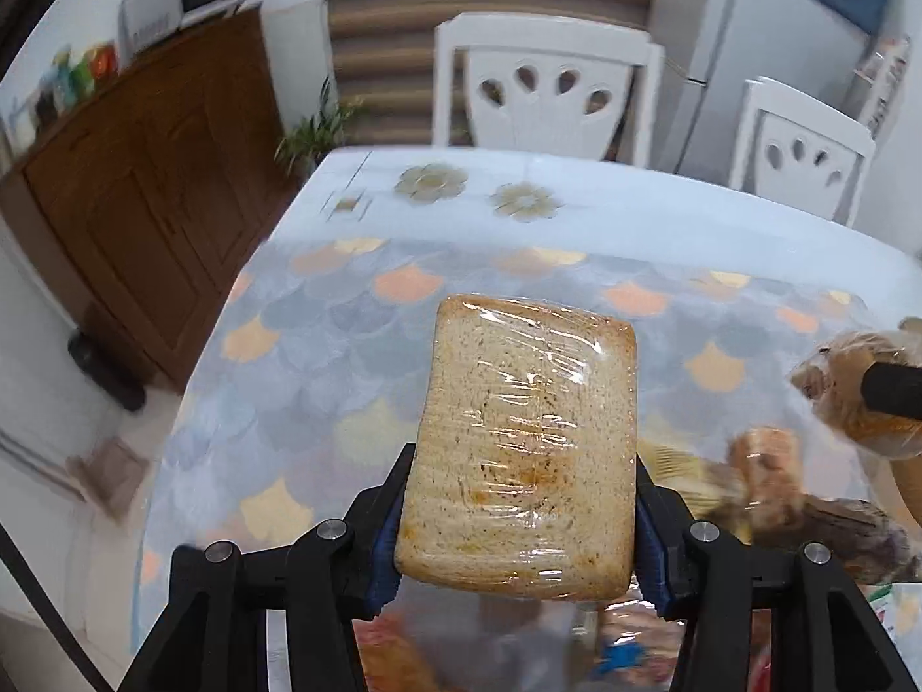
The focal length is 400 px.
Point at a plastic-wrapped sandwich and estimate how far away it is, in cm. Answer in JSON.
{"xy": [521, 485], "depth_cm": 8.5}
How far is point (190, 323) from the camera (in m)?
1.015
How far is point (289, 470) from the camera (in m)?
0.230
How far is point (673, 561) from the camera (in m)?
0.066
